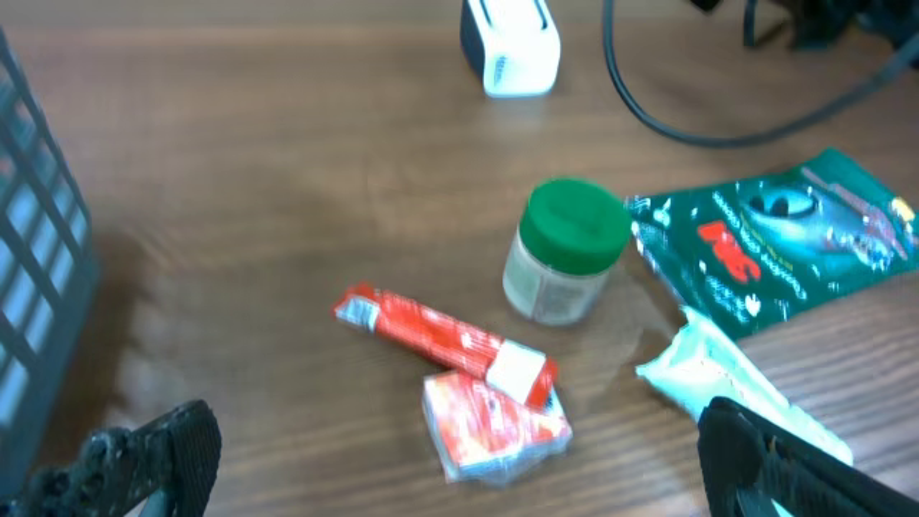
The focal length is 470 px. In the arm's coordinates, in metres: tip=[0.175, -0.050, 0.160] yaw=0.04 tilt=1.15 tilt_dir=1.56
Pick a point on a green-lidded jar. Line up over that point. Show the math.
Green-lidded jar: pixel (576, 221)
Going straight down, the gripper lands: below the picture
Gap right in the picture ≈ 0.081 m
Gap up in the picture ≈ 0.163 m
Picture right, in the arm's axes = (cos(yaw), sin(yaw)) = (cos(0.04), sin(0.04)) = (0.999, 0.040)
Picture up, in the arm's axes = (-sin(yaw), cos(yaw)) = (-0.040, 0.999)
Move = gap right · picture right + gap up · picture up = 0.081 · (0.999, 0.040) + 0.163 · (-0.040, 0.999) = (0.074, 0.166) m
Goal = tip + move = (0.175, -0.050) + (0.074, 0.166) = (0.249, 0.116) m
Distance to move = √(0.074² + 0.166²) = 0.182 m
Lined up before moving (within 0.02 m)? 0.182 ≥ 0.02, so no
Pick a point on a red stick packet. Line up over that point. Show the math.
Red stick packet: pixel (519, 371)
Going straight down, the gripper lands: below the picture
Gap right in the picture ≈ 0.049 m
Gap up in the picture ≈ 0.084 m
Picture right, in the arm's axes = (cos(yaw), sin(yaw)) = (cos(0.04), sin(0.04)) = (0.999, 0.040)
Picture up, in the arm's axes = (-sin(yaw), cos(yaw)) = (-0.040, 0.999)
Move = gap right · picture right + gap up · picture up = 0.049 · (0.999, 0.040) + 0.084 · (-0.040, 0.999) = (0.046, 0.086) m
Goal = tip + move = (0.175, -0.050) + (0.046, 0.086) = (0.221, 0.036) m
Distance to move = √(0.046² + 0.086²) = 0.098 m
Lined up before moving (within 0.02 m)? 0.098 ≥ 0.02, so no
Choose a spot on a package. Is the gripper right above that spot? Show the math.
Package: pixel (764, 244)
Going straight down, the gripper lands: below the picture
Gap right in the picture ≈ 0.277 m
Gap up in the picture ≈ 0.228 m
Picture right, in the arm's axes = (cos(yaw), sin(yaw)) = (cos(0.04), sin(0.04)) = (0.999, 0.040)
Picture up, in the arm's axes = (-sin(yaw), cos(yaw)) = (-0.040, 0.999)
Move = gap right · picture right + gap up · picture up = 0.277 · (0.999, 0.040) + 0.228 · (-0.040, 0.999) = (0.268, 0.239) m
Goal = tip + move = (0.175, -0.050) + (0.268, 0.239) = (0.443, 0.189) m
Distance to move = √(0.268² + 0.239²) = 0.359 m
Lined up (within 0.02 m)? 0.359 ≥ 0.02, so no
